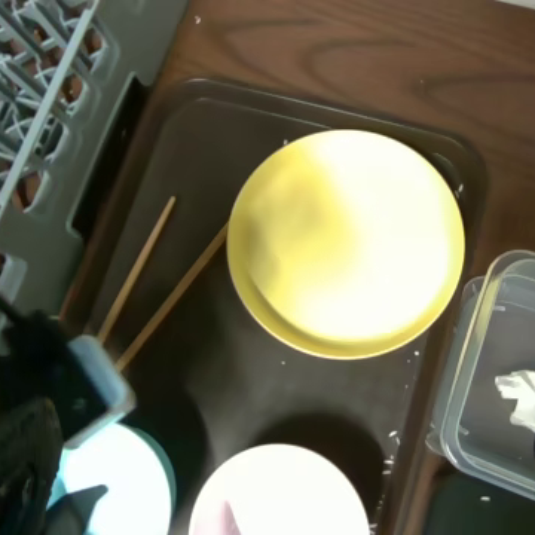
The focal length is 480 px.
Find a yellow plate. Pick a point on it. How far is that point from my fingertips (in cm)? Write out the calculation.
Where the fingertips would meet: at (290, 442), depth: about 9.5 cm
Yellow plate: at (347, 232), depth: about 39.8 cm
Forward = object depth - fingertip depth = 39.8 - 9.5 = 30.3 cm
Right of the fingertips: about 4.6 cm
Down from the fingertips: about -6.2 cm
Distance = sqrt(forward^2 + right^2 + down^2) = sqrt(30.3^2 + 4.6^2 + (-6.2)^2) = 31.3 cm
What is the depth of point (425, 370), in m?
0.372
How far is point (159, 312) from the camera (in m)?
0.398
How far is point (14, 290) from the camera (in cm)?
35.8
